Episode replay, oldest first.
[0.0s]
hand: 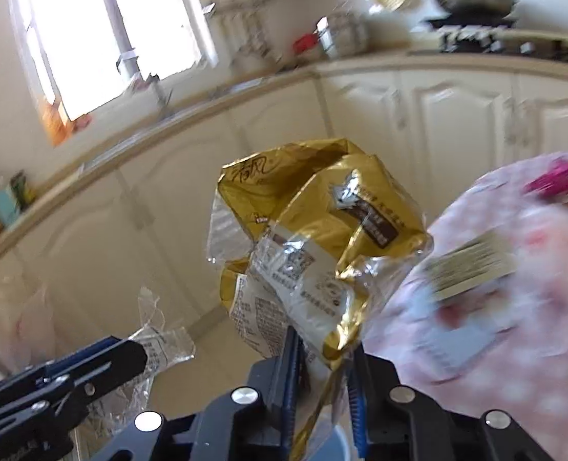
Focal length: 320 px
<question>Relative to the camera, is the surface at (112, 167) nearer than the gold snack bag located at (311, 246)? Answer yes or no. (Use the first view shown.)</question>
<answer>no</answer>
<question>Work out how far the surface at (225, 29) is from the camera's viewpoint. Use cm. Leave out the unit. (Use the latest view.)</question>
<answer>145.6</answer>
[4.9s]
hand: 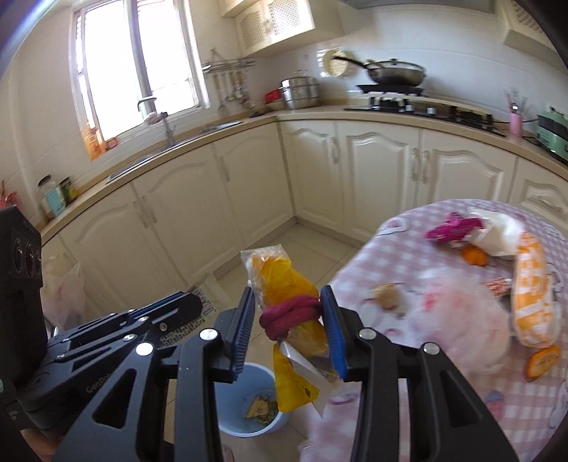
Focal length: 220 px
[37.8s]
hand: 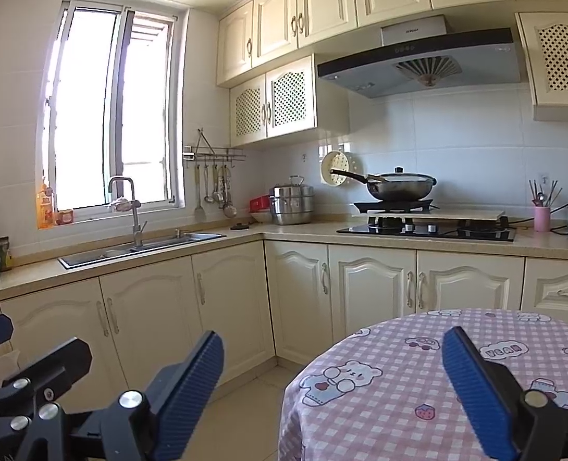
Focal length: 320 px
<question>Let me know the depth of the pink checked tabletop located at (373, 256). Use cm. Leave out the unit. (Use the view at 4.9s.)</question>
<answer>23.9</answer>
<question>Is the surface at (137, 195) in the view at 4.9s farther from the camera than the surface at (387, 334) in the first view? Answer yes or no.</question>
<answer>yes</answer>
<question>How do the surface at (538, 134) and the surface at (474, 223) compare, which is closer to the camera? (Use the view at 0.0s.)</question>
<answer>surface at (474, 223)</answer>
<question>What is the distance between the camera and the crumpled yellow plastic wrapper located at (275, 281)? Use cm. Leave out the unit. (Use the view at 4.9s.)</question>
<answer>11.1</answer>
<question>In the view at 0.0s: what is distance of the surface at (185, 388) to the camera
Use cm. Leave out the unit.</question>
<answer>101.3</answer>
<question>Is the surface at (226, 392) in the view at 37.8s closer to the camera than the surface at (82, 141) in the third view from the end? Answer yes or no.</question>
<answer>no</answer>
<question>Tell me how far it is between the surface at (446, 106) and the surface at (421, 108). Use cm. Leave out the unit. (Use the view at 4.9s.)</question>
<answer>17.7</answer>
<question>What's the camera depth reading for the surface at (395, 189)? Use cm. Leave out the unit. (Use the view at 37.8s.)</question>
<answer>134.3</answer>
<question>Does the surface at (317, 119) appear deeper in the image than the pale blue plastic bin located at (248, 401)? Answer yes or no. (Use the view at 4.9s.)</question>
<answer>yes</answer>
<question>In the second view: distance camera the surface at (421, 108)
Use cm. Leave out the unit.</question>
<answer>69.4</answer>
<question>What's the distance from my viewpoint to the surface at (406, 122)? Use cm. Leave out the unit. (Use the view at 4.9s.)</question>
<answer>64.7</answer>
